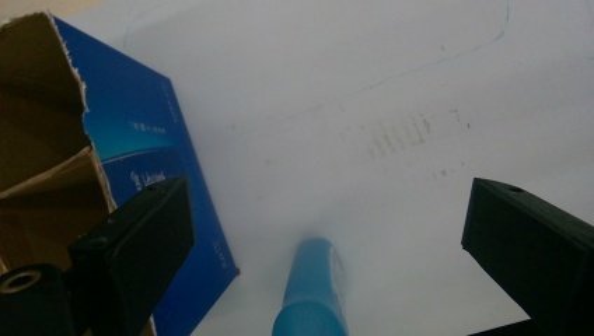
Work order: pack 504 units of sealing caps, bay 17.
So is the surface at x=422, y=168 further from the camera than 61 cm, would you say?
No.
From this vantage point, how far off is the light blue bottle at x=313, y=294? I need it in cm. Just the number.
20.8
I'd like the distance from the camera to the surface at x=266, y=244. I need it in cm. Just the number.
34.5
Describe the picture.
A gripper's two dark jaws are seen over a marked white surface, with an open blue cardboard box on the left and a light blue cylindrical object at the bottom.
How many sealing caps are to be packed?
The work order calls for 504 units of sealing caps.
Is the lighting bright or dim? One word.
Dim
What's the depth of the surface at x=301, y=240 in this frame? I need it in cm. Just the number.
34.1
